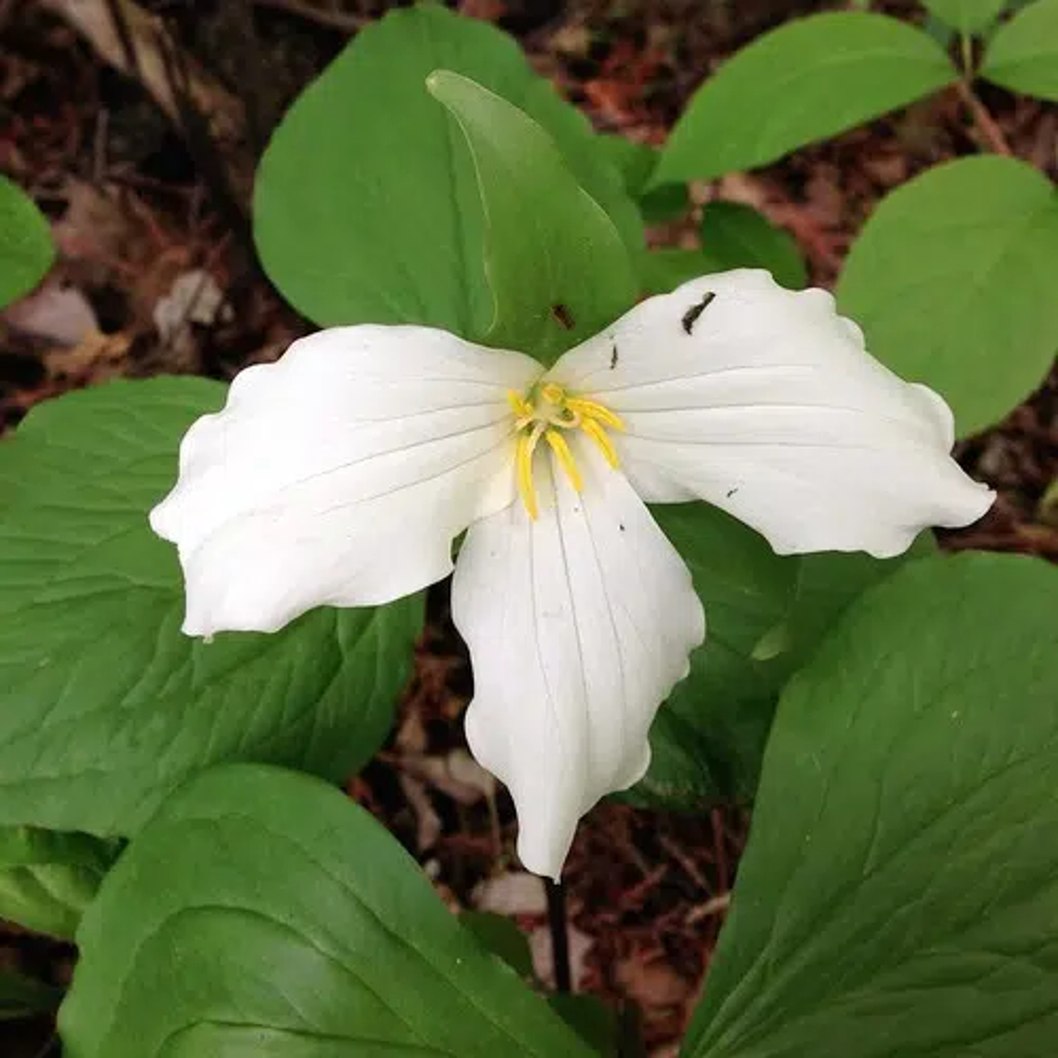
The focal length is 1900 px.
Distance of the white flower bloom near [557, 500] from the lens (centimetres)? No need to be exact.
24 cm.

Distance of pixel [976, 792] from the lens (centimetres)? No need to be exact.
25 cm.

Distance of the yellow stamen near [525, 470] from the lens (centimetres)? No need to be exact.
23 cm.

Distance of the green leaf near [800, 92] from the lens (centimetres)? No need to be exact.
30 cm.

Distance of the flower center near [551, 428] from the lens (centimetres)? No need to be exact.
24 cm.

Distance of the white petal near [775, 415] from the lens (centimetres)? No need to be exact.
22 cm.

